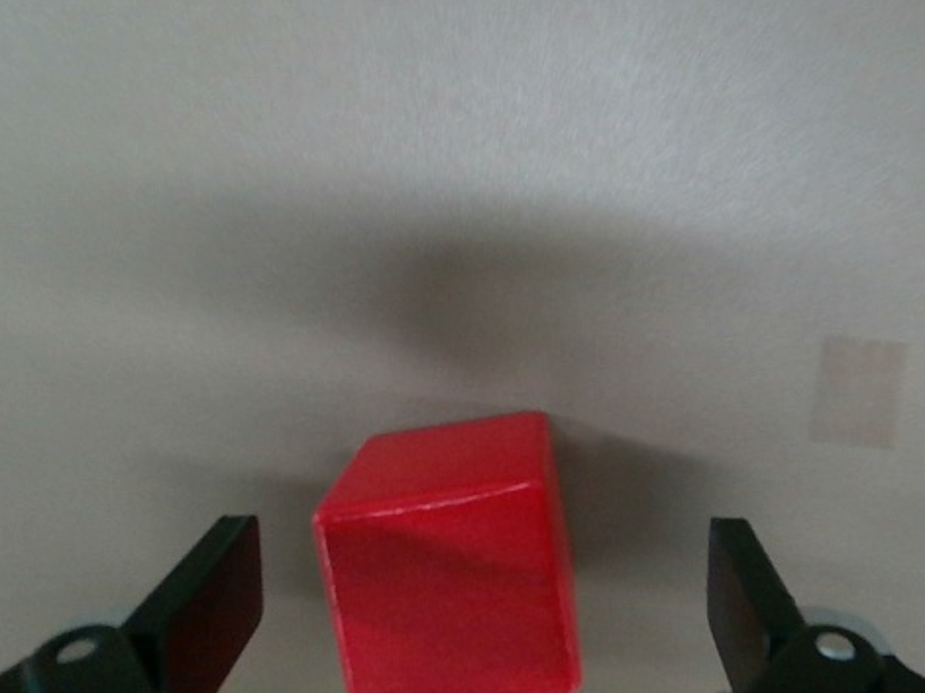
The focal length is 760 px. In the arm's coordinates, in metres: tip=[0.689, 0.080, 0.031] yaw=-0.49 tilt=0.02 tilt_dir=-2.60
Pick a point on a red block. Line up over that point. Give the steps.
Red block: pixel (438, 529)
Going straight down, the gripper lands at: (486, 535)
Offset right in the picture ≈ -0.010 m
Offset up in the picture ≈ 0.002 m
Picture right, in the arm's axes = (cos(yaw), sin(yaw)) = (cos(-0.49), sin(-0.49)) = (0.882, -0.471)
Picture up, in the arm's axes = (-sin(yaw), cos(yaw)) = (0.471, 0.882)
Move = offset right × picture right + offset up × picture up = -0.010 × (0.882, -0.471) + 0.002 × (0.471, 0.882) = (-0.008, 0.006) m
Goal = tip + move = (0.689, 0.080) + (-0.008, 0.006) = (0.681, 0.086) m
Length of the move = √((-0.008)² + 0.006²) = 0.010 m
Lined up before the move (within 0.02 m)? 0.010 < 0.02, so yes
